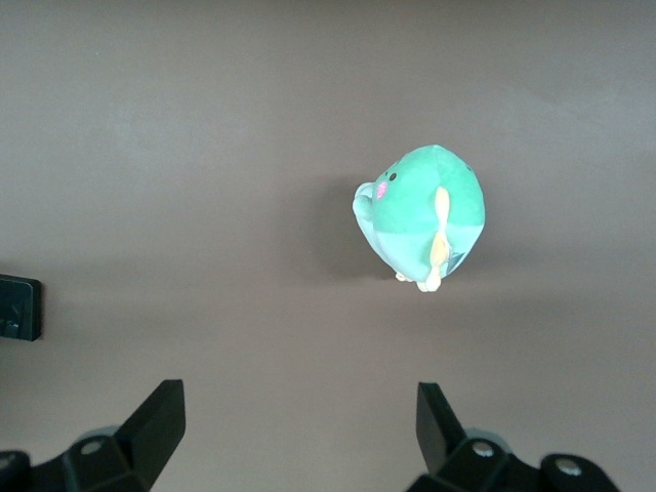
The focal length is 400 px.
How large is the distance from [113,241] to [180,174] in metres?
0.130

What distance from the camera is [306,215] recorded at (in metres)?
0.518

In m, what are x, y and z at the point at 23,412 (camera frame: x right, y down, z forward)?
(-0.444, 0.238, 0.568)

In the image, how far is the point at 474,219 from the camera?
344 mm

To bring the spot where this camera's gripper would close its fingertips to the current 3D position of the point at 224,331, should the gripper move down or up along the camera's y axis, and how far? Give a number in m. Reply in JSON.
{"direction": "down", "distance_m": 0.056}

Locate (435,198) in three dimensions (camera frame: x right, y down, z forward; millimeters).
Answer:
(88, -42, 335)

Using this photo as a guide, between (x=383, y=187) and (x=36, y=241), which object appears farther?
(x=36, y=241)

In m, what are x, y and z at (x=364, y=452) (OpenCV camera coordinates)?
(0.049, 0.297, 0.571)

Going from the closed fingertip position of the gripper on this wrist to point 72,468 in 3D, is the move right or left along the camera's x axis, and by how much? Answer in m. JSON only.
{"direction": "left", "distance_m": 0.054}

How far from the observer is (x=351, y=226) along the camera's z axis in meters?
0.519

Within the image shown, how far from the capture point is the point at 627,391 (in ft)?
1.799

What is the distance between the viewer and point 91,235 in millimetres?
525

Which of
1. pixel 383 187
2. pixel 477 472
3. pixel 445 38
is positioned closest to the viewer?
pixel 477 472

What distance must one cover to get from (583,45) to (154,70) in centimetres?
53.0

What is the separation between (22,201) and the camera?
51.9 cm

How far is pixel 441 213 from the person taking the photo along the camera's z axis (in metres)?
0.334

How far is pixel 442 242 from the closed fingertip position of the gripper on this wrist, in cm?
21.3

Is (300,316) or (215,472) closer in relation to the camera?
(300,316)

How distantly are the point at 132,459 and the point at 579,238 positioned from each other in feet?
1.848

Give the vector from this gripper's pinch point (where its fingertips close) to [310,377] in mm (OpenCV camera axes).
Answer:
(-18, 122, 391)

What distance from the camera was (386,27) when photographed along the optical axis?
48.0cm

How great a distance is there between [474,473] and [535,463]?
1.942 feet

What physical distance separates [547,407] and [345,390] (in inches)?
11.27

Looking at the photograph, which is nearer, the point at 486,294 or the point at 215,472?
the point at 486,294

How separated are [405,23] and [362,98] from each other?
103mm

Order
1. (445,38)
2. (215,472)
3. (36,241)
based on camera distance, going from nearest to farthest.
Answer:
(445,38) < (36,241) < (215,472)

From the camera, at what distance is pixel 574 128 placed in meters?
0.496
